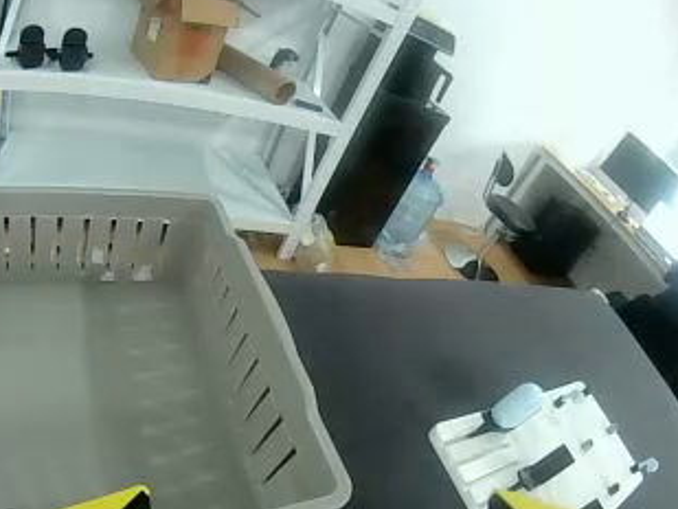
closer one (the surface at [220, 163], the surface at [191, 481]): The surface at [191, 481]
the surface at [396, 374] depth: 38.7 cm
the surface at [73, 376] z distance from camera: 25.3 cm
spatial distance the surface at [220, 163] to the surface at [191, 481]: 168.4 cm
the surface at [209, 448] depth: 26.0 cm
